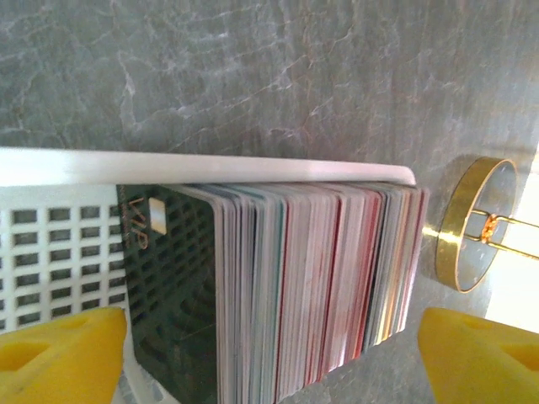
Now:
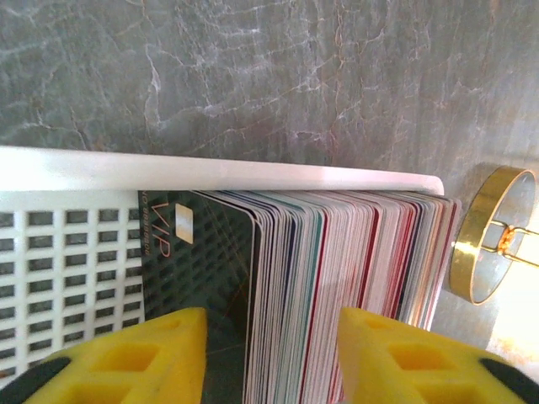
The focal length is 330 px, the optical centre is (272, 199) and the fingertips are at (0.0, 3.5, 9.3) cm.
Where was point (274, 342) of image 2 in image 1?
[245, 322]
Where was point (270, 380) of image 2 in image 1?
[244, 359]
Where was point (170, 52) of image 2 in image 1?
[142, 58]
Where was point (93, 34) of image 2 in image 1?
[67, 44]
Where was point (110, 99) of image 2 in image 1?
[87, 104]
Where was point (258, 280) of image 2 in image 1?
[224, 266]
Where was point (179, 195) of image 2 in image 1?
[158, 192]
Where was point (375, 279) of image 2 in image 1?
[344, 264]
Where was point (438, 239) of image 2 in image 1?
[407, 225]
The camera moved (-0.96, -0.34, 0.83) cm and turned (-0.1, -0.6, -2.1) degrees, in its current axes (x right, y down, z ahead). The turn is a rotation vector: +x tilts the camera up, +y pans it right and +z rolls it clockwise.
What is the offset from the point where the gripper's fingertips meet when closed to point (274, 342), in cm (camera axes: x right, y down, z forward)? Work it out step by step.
Match in image 1: (245, 322)
Lens distortion: small
Corrected for the turn = (245, 322) rotated by (0.1, 0.6, 2.1) degrees = (244, 320)
Disparity in x = 244 - 274 = -30 px
Pixels from centre = 244 - 272 = -28 px
Depth = (focal length · move right - pixels from centre · move ahead) / disparity = (330 · (-0.96) - (-28) · 0.83) / (-30) = (-316.8 - (-23.24)) / (-30) = -293.56 / (-30) = 9.8 cm
Right of the camera = (x - centre x) · depth / focal length = (274 - 272) · 9.8 / 330 = 0.1 cm
Down from the camera = (y - centre y) · depth / focal length = (342 - 199) · 9.8 / 330 = 4.2 cm
Offset = (right, down, depth) - fingertips = (0.1, 4.2, 9.8) - (0.0, 3.5, 9.3) = (0.1, 0.7, 0.5) cm
Between the fingers? yes
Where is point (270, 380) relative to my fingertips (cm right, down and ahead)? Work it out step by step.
Match in image 1: (244, 359)
Lens distortion: small
Corrected for the turn = (244, 359) rotated by (0.1, 0.6, 2.1) degrees = (242, 357)
Disparity in x = 242 - 270 = -28 px
Pixels from centre = 242 - 272 = -30 px
Depth = (focal length · move right - pixels from centre · move ahead) / disparity = (330 · (-0.96) - (-30) · 0.83) / (-28) = (-316.8 - (-24.9)) / (-28) = -291.9 / (-28) = 10.4 cm
Right of the camera = (x - centre x) · depth / focal length = (270 - 272) · 10.4 / 330 = -0.1 cm
Down from the camera = (y - centre y) · depth / focal length = (380 - 199) · 10.4 / 330 = 5.7 cm
Offset = (right, down, depth) - fingertips = (-0.1, 5.7, 10.4) - (0.0, 3.5, 9.3) = (-0.1, 2.2, 1.1) cm
Between the fingers? no
